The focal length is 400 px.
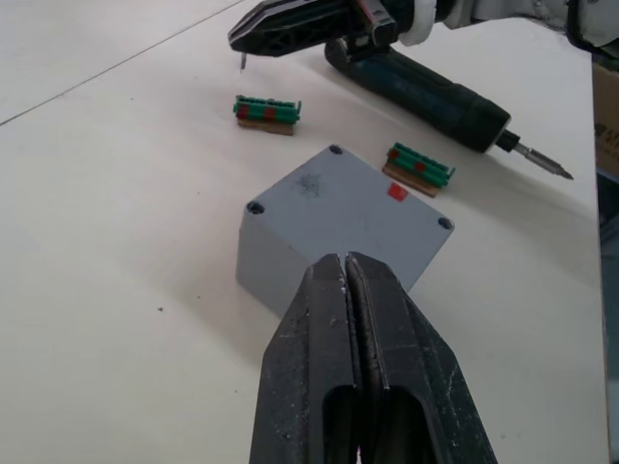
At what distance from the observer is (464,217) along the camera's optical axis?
0.29 metres

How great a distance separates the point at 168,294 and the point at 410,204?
0.430ft

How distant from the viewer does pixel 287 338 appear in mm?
68

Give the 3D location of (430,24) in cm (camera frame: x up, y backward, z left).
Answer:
(13.3, -25.2, -7.7)

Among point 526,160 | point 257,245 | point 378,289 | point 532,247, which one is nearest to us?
point 378,289

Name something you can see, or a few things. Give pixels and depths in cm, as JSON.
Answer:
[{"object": "lid", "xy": [348, 200], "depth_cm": 19.0}, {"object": "electric screwdriver", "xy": [426, 96], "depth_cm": 33.3}]

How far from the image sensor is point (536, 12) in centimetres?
25.9

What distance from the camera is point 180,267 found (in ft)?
0.70

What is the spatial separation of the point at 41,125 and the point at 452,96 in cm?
30.7

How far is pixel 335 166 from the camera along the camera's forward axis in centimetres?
20.3

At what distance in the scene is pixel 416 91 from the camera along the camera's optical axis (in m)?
0.34

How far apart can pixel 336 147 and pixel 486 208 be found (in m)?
0.15

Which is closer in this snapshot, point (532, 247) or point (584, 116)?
point (532, 247)

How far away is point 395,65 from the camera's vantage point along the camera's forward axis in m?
0.34

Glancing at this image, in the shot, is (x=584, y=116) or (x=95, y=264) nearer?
(x=95, y=264)

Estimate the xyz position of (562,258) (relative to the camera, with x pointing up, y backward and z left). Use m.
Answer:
(-0.019, -0.286, -0.185)

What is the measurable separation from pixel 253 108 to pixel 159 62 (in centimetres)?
10.4

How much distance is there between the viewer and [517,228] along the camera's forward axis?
0.965 ft
